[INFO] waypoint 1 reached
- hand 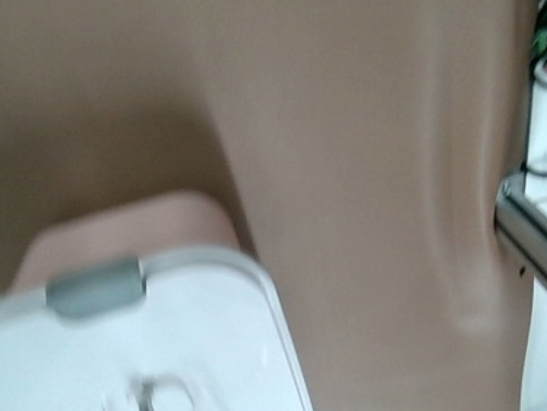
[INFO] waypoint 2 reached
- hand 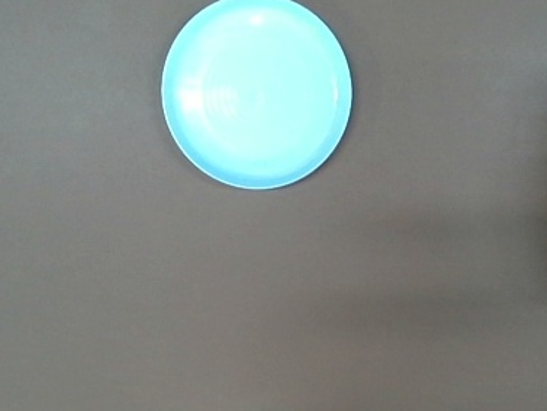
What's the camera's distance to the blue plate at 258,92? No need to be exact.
23 in.

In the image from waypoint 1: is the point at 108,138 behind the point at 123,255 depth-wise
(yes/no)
Yes.

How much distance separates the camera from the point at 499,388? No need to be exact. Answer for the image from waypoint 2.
24 in.

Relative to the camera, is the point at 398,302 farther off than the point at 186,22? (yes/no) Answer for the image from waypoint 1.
Yes.

